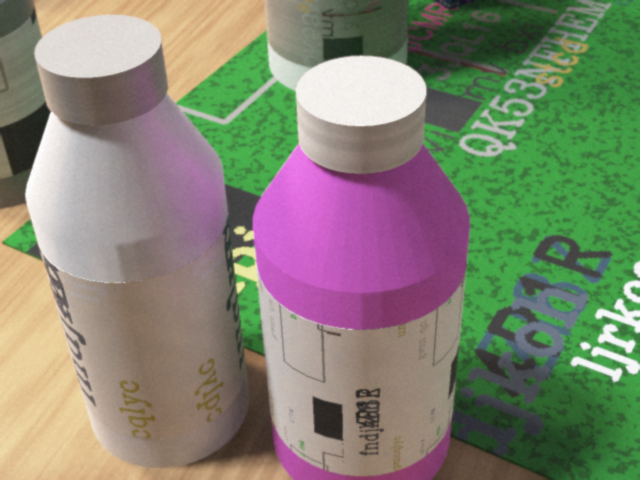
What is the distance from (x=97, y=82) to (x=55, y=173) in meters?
0.03

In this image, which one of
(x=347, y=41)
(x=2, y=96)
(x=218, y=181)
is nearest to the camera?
(x=218, y=181)

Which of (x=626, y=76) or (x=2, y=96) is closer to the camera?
(x=2, y=96)

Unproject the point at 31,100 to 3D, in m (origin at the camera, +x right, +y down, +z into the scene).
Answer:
(-0.114, -0.055, 0.378)

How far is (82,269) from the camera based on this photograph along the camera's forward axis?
244mm

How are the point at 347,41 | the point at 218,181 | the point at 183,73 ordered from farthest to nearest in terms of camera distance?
1. the point at 183,73
2. the point at 347,41
3. the point at 218,181

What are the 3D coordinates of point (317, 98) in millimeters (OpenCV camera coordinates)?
(-1, -32, 219)

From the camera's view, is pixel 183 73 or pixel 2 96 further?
pixel 183 73

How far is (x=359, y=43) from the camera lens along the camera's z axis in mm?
433

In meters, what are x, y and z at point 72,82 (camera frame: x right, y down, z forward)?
(-0.057, -0.036, 0.219)

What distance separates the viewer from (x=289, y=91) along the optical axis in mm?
456

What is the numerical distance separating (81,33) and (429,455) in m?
0.15

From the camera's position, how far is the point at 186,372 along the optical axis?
27.2 centimetres

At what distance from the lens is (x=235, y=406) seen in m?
0.30

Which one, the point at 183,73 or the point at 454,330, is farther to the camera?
the point at 183,73

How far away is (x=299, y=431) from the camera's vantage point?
270 mm

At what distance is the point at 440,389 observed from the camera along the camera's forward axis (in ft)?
0.86

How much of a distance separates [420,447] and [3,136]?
0.21 meters

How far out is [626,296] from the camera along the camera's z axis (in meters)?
0.34

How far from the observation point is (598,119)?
43.1 cm

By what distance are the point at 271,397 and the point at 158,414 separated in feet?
0.11

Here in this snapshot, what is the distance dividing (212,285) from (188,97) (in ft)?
0.69

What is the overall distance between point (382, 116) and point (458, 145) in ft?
0.69
